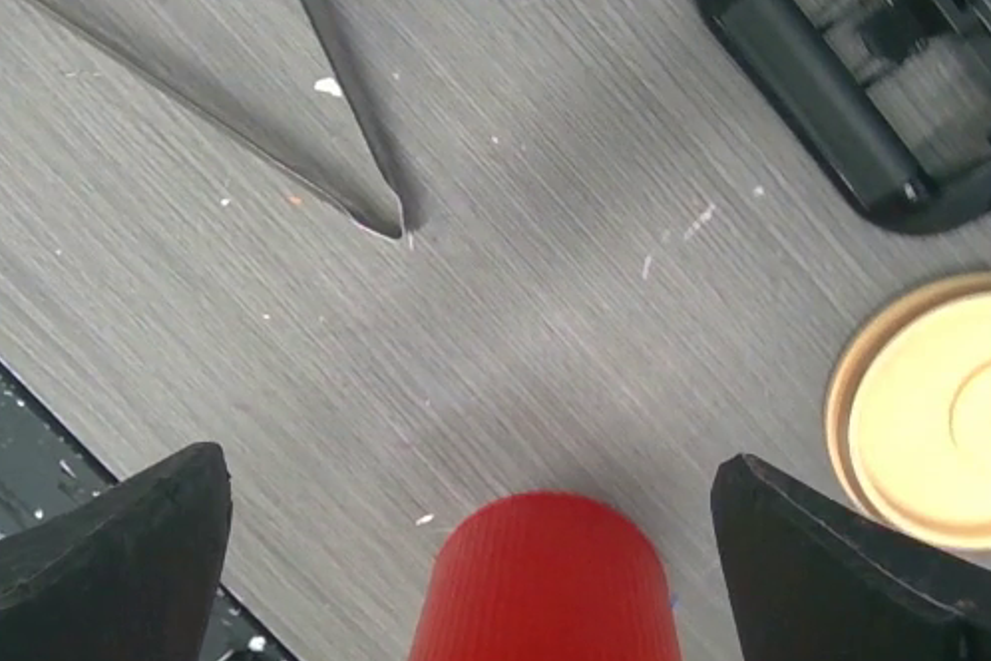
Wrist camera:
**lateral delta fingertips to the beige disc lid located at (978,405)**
Right by 19.5 centimetres.

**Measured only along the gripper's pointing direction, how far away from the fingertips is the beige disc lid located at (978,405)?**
12.0 centimetres.

